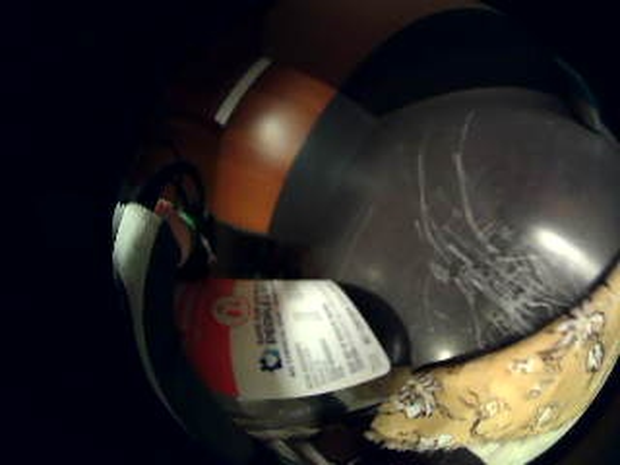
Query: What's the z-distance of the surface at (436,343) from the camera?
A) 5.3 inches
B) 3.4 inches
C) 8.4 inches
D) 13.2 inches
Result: A
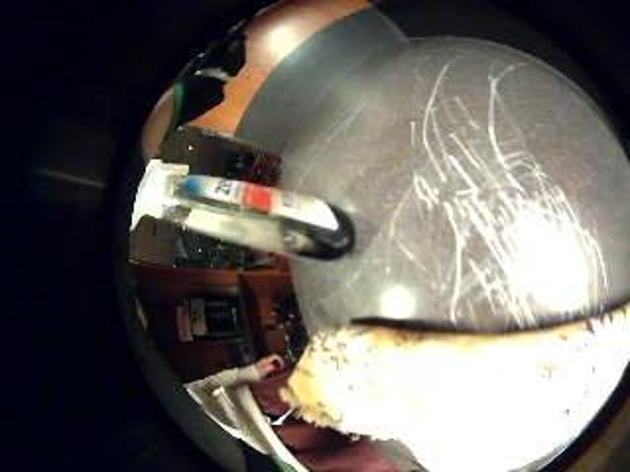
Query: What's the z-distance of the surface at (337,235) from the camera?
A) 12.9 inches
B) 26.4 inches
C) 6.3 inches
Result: C
